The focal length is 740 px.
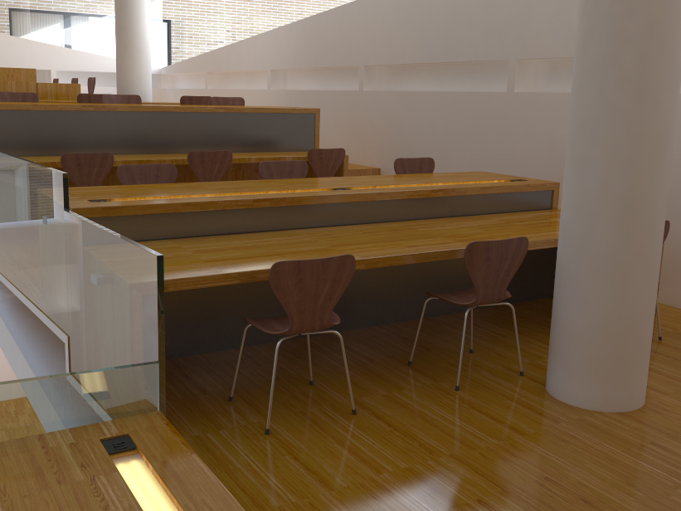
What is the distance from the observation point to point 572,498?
2529mm

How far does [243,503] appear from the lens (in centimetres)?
242

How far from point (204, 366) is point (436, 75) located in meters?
4.46

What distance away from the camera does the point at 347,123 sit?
26.6 ft

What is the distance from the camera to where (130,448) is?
7.47 ft

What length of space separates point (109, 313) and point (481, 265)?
1.63 meters

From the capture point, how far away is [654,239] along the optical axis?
3118mm

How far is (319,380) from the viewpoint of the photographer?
347 cm

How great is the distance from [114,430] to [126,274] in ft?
1.95

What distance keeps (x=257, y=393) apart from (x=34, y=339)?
1723 millimetres

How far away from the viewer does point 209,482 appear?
6.85 feet

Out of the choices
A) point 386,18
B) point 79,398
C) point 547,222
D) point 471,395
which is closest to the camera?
point 79,398

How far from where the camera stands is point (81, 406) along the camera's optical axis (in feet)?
7.95

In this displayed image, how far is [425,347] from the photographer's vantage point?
399 cm

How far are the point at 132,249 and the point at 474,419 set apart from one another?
157 cm

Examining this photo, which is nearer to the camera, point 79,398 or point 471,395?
point 79,398

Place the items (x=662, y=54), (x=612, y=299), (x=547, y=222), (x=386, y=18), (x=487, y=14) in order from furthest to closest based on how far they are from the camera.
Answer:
(x=386, y=18), (x=487, y=14), (x=547, y=222), (x=612, y=299), (x=662, y=54)

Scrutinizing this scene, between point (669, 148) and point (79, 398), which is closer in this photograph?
point (79, 398)

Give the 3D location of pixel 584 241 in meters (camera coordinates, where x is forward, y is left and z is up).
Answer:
(3.15, -1.03, 0.06)

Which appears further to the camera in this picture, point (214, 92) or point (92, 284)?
point (214, 92)

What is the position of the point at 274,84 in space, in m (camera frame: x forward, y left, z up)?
(9.61, 0.86, 2.26)

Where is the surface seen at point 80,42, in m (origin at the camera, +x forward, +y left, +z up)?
(12.58, 4.55, 3.71)

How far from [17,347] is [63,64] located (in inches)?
369
